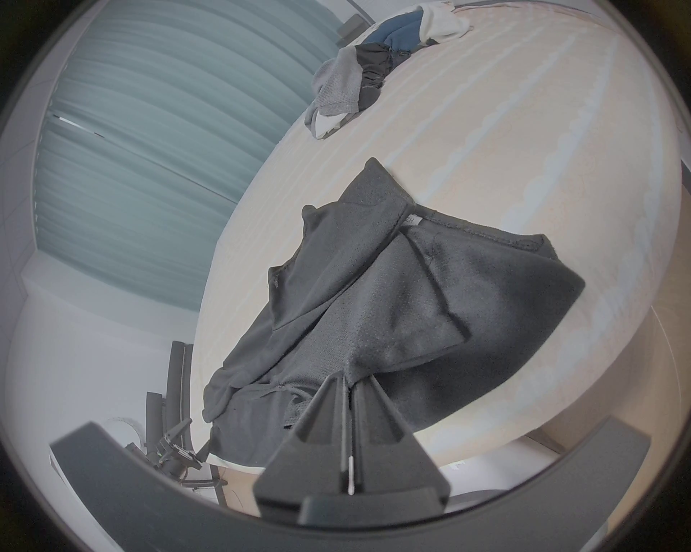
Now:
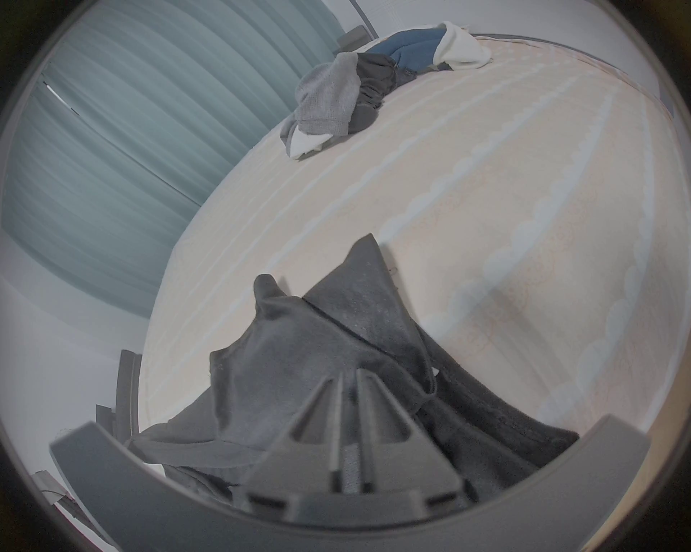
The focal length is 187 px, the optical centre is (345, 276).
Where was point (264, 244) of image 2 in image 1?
[305, 197]
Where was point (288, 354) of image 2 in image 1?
[328, 239]
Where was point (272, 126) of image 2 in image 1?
[293, 120]
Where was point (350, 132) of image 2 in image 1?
[360, 109]
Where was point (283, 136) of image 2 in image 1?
[307, 123]
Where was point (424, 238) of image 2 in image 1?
[410, 156]
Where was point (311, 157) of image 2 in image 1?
[333, 134]
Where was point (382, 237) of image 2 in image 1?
[385, 163]
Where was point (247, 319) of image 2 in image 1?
[298, 243]
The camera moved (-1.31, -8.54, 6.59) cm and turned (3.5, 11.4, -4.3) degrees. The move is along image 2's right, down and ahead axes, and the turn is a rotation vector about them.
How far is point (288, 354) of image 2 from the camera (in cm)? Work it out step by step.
Same point in image 1: (328, 239)
Lens distortion: small
Without the rotation = (328, 239) rotated by (-3.5, -11.4, 4.3) degrees = (292, 247)
Parallax in y = 247 - 354 = -107 px
Pixels from centre = 247 - 276 = -29 px
Depth = (focal length * move down - pixels from centre * move ahead) / parallax = (187 * (-8.54) - (-29) * 6.59) / (-107) = (-1596.98 - (-191.11)) / (-107) = -1405.87 / (-107) = 13.1 cm
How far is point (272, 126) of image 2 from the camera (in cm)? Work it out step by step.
Same point in image 1: (293, 120)
Lens distortion: too large to triangulate
Depth ≈ 109.2 cm
